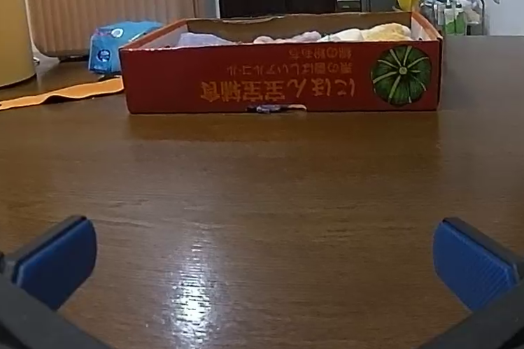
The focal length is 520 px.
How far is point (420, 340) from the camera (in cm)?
20.0
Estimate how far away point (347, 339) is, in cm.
20.6
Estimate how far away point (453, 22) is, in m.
2.120
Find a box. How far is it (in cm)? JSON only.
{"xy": [166, 75], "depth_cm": 52.7}
